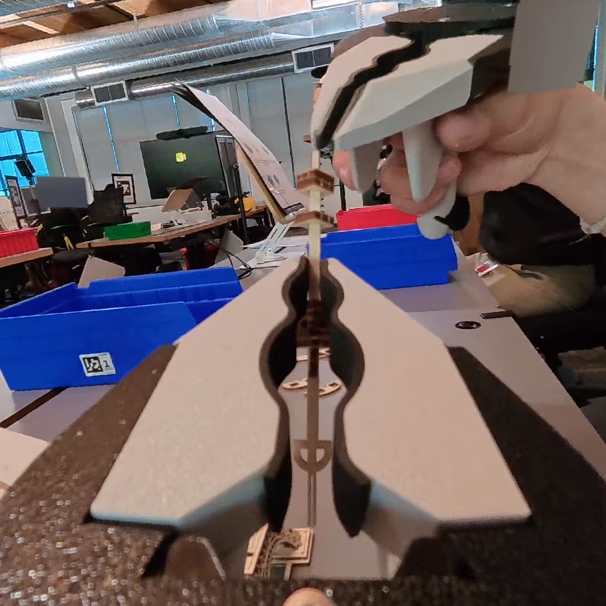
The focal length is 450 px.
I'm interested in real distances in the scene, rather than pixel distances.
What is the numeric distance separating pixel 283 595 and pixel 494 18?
0.777ft

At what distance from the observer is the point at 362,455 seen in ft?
0.239

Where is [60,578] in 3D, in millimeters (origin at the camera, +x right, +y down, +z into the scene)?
(-31, 35, 57)

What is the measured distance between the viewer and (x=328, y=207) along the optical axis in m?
3.286

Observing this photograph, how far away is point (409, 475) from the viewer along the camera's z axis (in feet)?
0.228

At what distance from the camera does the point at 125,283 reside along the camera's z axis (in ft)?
2.473

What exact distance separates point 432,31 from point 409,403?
203mm

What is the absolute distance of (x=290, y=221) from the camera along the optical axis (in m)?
1.280

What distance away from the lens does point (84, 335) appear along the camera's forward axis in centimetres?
55.5

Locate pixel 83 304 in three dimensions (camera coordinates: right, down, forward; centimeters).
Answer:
(-36.6, 0.3, 76.6)

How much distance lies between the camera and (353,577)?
255 millimetres

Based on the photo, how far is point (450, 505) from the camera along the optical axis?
65mm

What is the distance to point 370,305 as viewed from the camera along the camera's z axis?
109 millimetres

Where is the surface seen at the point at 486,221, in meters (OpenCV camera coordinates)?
(0.509, -0.224, 1.228)
